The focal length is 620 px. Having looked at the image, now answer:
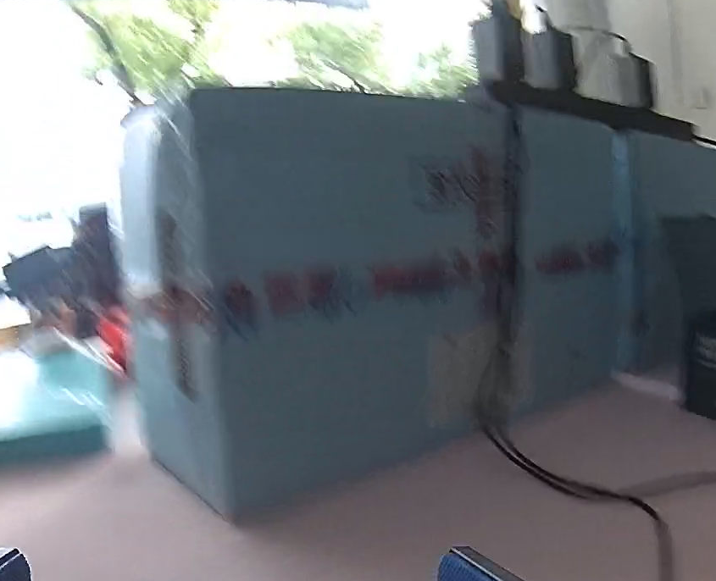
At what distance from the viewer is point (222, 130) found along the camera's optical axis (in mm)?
369

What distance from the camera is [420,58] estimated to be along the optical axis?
411.4 cm

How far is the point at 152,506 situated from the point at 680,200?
701 mm

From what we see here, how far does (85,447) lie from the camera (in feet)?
1.678

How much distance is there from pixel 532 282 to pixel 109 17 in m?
3.656

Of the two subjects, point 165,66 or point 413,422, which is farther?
point 165,66

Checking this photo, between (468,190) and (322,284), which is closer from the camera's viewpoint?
(322,284)

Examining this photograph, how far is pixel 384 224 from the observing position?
44.7 centimetres

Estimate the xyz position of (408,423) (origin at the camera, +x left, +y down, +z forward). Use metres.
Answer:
(-0.039, 0.098, 0.471)

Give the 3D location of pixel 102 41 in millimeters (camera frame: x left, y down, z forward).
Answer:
(1424, -1546, 3377)

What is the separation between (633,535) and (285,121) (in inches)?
13.47

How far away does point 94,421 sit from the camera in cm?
51.8

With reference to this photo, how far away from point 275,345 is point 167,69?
3.687 meters

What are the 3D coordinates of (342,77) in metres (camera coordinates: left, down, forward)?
(0.056, -1.471, 4.215)

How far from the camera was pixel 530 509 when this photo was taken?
0.404 metres

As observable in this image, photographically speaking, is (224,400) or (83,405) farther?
(83,405)

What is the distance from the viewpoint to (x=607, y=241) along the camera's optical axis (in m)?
0.643

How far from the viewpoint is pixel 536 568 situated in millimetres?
331

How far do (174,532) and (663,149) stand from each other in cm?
68.5

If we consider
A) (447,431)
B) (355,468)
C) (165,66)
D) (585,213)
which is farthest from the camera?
(165,66)

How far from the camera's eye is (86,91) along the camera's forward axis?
3.370 metres

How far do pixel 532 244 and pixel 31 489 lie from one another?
0.481m

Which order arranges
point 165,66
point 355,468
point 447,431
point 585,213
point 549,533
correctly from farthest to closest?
point 165,66, point 585,213, point 447,431, point 355,468, point 549,533
